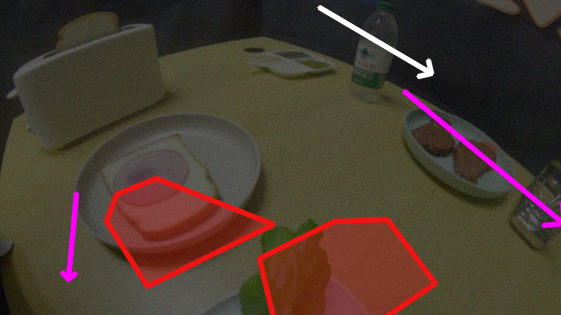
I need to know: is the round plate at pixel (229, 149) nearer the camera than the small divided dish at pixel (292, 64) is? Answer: Yes
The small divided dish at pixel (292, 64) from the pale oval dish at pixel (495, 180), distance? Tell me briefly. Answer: Somewhere around 46.8 centimetres.
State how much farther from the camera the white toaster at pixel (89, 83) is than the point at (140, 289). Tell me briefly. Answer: Around 11.9 centimetres deeper.
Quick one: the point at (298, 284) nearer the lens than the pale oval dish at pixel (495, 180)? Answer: Yes
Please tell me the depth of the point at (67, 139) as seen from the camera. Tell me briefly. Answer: Looks like 33.5 centimetres.
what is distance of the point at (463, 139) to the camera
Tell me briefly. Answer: Around 38.3 centimetres.
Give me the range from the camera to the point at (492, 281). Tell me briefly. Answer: Depth: 20.9 centimetres.
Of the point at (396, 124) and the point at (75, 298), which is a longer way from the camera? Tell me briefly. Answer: The point at (396, 124) is deeper.
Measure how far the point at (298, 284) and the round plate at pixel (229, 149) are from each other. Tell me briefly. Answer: Close to 23.1 centimetres.
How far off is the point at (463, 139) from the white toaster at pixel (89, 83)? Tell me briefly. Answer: Just about 56.8 centimetres.
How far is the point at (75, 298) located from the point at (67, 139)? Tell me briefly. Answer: Around 27.7 centimetres, point to point.
